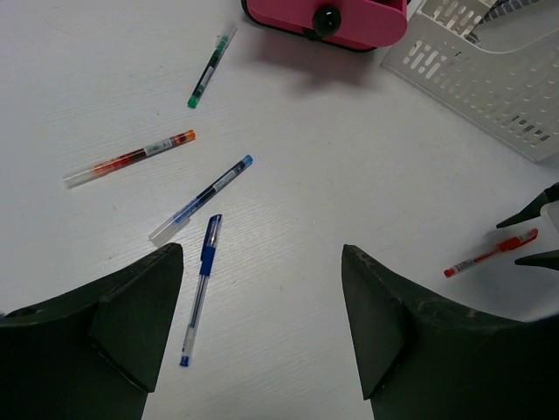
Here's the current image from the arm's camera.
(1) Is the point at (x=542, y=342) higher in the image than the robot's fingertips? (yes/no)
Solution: No.
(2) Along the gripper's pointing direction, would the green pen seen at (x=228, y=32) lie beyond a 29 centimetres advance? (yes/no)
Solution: yes
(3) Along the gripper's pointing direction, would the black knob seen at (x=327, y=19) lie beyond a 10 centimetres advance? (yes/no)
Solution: yes
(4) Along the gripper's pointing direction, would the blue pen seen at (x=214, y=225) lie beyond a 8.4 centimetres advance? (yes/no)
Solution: yes
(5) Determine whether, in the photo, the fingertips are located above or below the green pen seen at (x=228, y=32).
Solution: In the photo, the fingertips are below the green pen seen at (x=228, y=32).
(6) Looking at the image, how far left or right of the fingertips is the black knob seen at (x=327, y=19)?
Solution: Something like 59 millimetres to the right.
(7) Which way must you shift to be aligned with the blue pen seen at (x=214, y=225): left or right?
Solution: Easy: left.
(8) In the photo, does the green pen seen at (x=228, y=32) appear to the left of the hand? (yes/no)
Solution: yes
